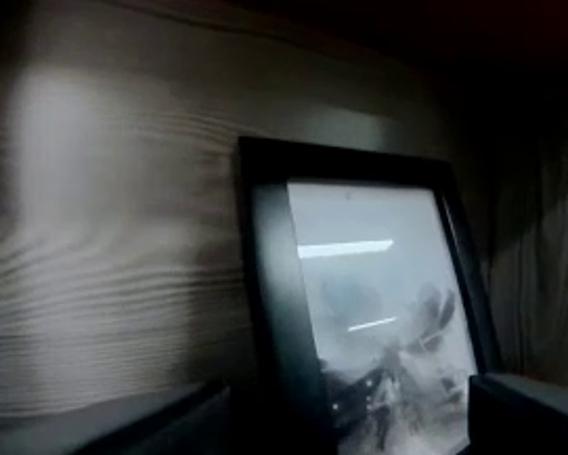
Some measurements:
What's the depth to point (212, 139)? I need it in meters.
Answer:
Around 0.116 m.
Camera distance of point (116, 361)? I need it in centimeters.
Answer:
Around 10.7 cm.
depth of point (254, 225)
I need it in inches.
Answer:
Around 4.3 in.
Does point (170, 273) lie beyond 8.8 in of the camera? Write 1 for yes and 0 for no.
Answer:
0
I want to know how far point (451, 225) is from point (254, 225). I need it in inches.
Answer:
Around 3.7 in.
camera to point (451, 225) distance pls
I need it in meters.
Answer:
Around 0.138 m.
